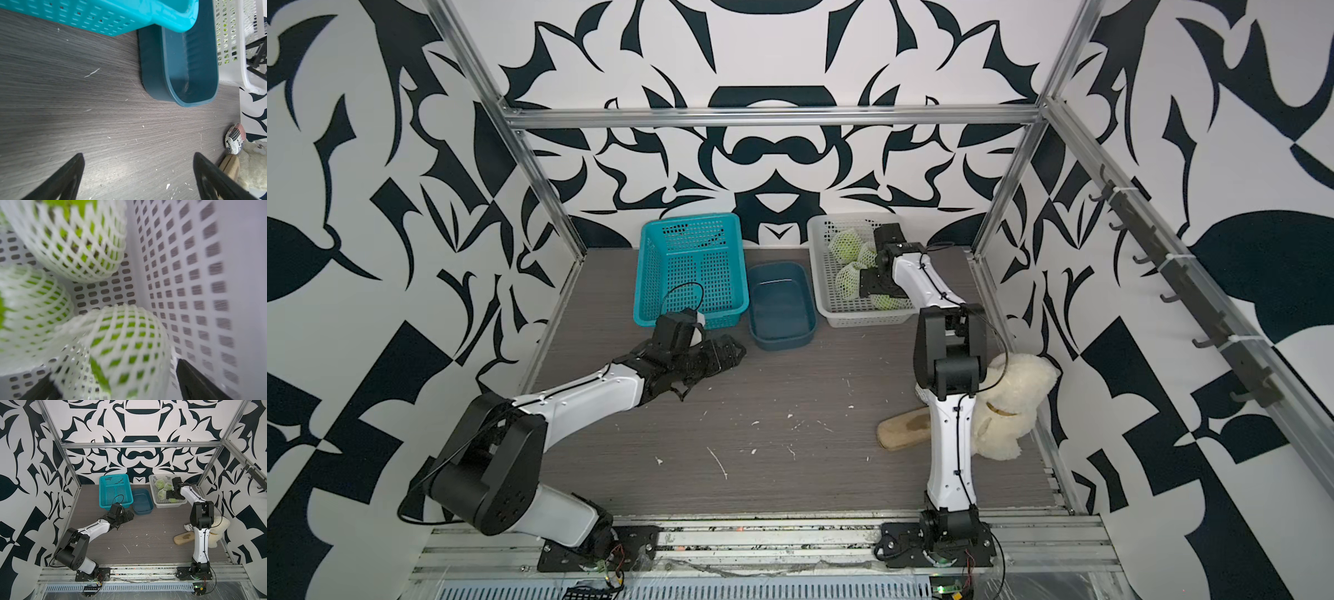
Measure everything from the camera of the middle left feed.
Which has the larger depth value, the spot at pixel (66, 238) or the spot at pixel (70, 381)?

spot at pixel (70, 381)

Which has the larger depth value, the spot at pixel (144, 238) or the spot at pixel (105, 258)?

spot at pixel (144, 238)

Which has the larger depth value, the spot at pixel (180, 346) or the spot at pixel (182, 252)?

spot at pixel (180, 346)

How much is the distance from the spot at pixel (105, 258) to the spot at pixel (70, 381)? I need it in cm.

10.2

How far from the camera would you say the spot at pixel (33, 245) is? I need it in cm.

7.1

